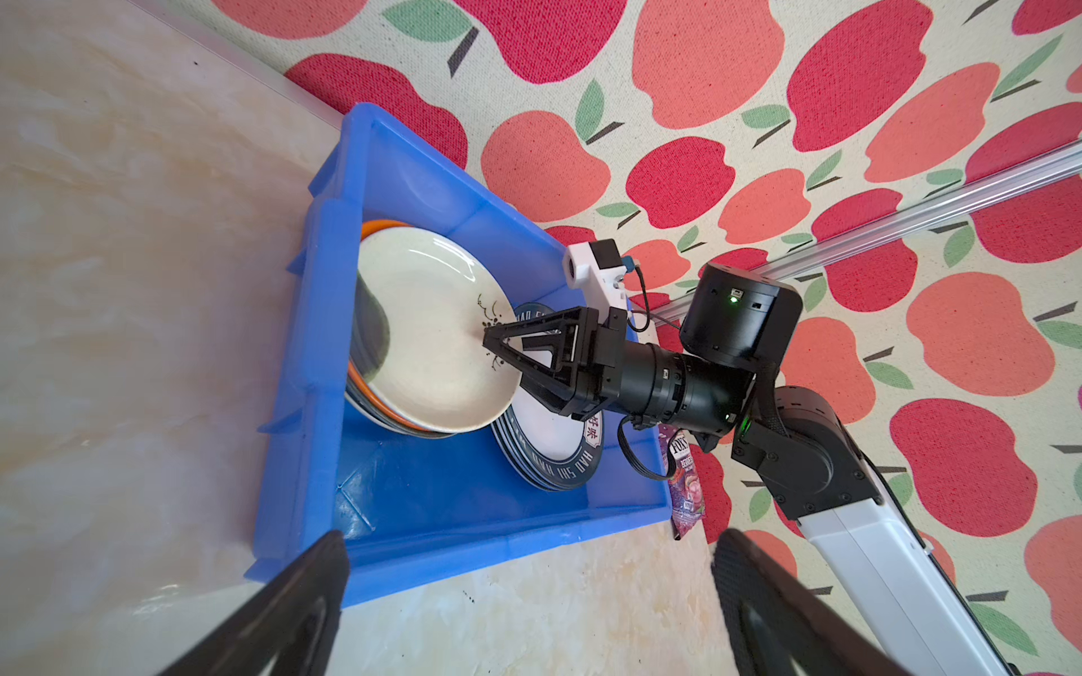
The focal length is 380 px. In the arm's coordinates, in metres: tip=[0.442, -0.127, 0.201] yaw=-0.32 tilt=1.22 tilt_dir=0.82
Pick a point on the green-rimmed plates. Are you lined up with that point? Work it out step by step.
Green-rimmed plates: at (557, 465)
Going straight down, the gripper lands at: (257, 572)
Error right in the image ≈ 0.222 m
Error up in the image ≈ 0.085 m
Image right, in the arm's axes = (cos(yaw), sin(yaw)) = (cos(-0.32), sin(-0.32)) = (0.949, -0.315)
Image up, in the arm's axes = (-sin(yaw), cos(yaw)) = (0.315, 0.949)
Move = error right × image right + error up × image up = 0.222 × (0.949, -0.315) + 0.085 × (0.315, 0.949) = (0.237, 0.011) m
Goal = tip + move = (0.442, -0.127) + (0.237, 0.011) = (0.679, -0.116) m
Distance to move = √(0.237² + 0.011²) = 0.237 m
Lined up (within 0.02 m)? 0.237 ≥ 0.02, so no
